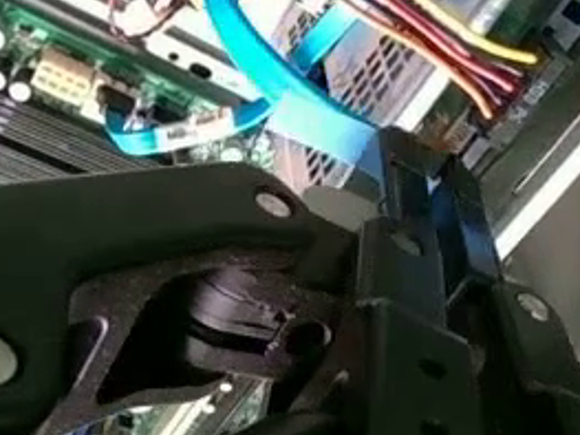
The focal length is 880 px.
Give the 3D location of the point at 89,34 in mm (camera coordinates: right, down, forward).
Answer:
(-73, -67, 331)

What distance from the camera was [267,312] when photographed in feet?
0.366

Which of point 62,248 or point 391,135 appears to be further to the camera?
point 391,135

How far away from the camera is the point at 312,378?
10.7 centimetres

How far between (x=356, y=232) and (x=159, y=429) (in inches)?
13.67

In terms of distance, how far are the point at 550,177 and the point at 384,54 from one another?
57 millimetres

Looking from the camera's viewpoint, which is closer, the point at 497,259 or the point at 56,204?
the point at 56,204

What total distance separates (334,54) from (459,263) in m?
0.147

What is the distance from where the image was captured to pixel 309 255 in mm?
115

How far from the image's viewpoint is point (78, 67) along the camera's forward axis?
1.076 ft

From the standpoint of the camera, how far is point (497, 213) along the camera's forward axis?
213 millimetres

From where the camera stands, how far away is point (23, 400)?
70 mm

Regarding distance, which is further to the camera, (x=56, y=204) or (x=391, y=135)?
(x=391, y=135)

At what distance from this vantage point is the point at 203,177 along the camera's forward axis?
4.39 inches

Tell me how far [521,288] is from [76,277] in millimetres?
71

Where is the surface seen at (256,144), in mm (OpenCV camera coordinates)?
(-13, -29, 354)

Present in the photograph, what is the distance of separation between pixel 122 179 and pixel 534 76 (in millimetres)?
108

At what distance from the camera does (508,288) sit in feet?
0.422

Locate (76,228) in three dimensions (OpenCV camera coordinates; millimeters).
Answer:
(-22, 1, 92)

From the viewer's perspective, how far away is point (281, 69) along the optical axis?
0.156 meters

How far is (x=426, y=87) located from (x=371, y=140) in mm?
43
